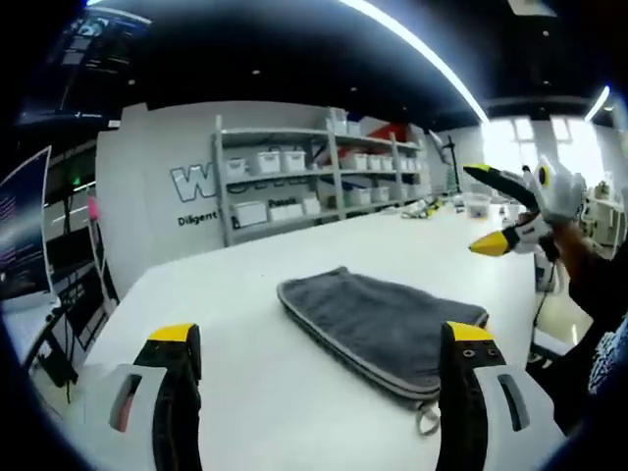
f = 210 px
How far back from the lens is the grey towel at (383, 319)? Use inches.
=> 10.5 in
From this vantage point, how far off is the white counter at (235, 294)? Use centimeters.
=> 45.3 cm
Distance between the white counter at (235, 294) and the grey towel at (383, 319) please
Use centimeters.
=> 34.2 cm
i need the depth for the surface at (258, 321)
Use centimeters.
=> 33.6 cm
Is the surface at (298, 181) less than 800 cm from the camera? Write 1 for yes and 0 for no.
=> 1
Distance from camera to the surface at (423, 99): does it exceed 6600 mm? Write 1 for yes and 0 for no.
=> 0
